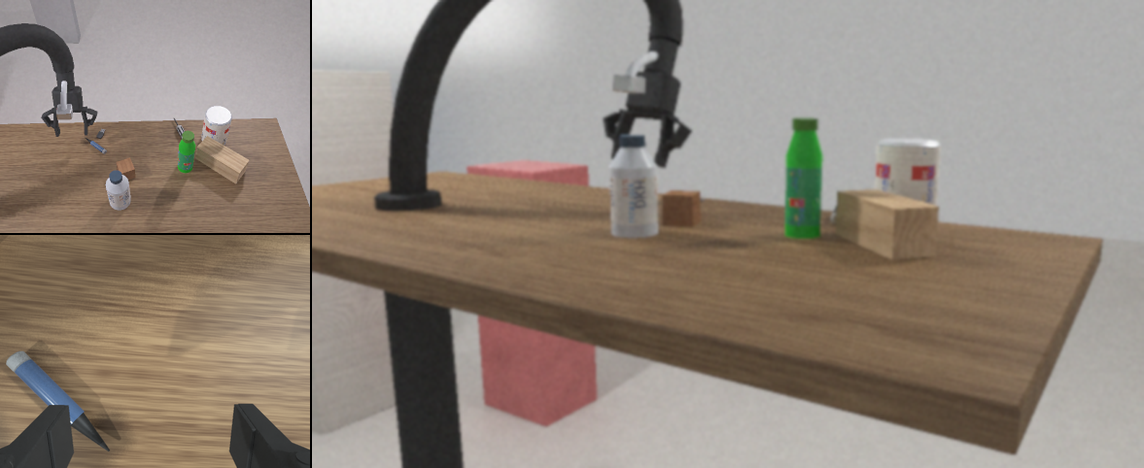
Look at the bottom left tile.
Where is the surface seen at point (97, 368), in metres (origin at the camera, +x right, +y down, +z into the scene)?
(-0.040, 0.011, 0.159)

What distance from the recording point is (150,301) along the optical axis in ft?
0.54

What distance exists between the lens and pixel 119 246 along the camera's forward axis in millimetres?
165

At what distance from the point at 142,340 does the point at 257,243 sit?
113 mm

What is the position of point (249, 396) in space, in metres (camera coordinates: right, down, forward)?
(0.067, 0.032, 0.164)

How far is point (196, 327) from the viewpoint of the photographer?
16.5 cm

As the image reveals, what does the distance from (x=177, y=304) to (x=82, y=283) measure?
68mm

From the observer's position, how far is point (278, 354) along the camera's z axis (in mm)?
168

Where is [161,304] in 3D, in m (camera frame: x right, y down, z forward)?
(0.005, -0.033, 0.165)

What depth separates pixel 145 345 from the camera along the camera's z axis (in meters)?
0.16

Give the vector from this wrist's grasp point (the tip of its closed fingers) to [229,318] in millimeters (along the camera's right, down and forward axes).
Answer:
(55, -57, 68)

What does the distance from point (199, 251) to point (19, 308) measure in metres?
0.13

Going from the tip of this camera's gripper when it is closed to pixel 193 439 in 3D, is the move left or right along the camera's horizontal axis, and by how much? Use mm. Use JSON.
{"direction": "right", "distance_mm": 28}

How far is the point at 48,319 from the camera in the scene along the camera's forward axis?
15.9 cm

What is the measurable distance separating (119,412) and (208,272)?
118 millimetres

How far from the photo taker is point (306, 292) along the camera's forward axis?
172 mm

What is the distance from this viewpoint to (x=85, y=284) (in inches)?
6.37

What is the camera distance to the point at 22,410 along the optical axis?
0.15 meters

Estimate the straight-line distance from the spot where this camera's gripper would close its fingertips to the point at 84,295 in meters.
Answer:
0.11

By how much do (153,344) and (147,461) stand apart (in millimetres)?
80

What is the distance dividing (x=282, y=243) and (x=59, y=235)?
0.16 meters
